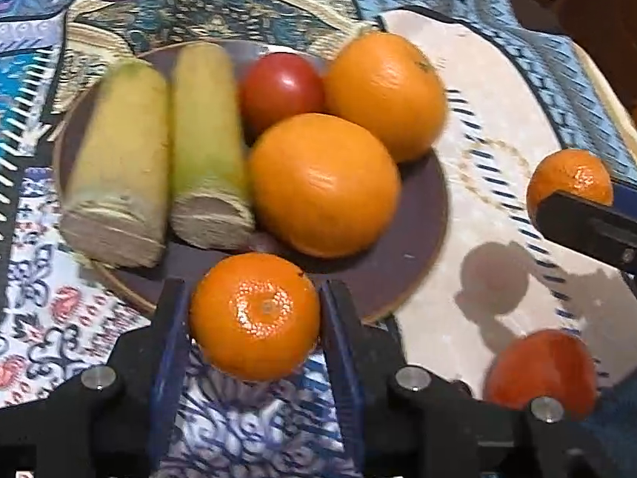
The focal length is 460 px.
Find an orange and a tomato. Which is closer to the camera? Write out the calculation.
Orange: at (324, 181), depth ≈ 17.1 cm
Tomato: at (547, 362), depth ≈ 14.5 cm
Compare the depths: 14.5 < 17.1
Closer to the camera: tomato
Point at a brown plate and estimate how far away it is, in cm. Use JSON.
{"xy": [382, 275], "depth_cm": 18.8}
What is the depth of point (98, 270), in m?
0.161
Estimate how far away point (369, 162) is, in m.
0.180
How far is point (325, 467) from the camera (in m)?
0.137
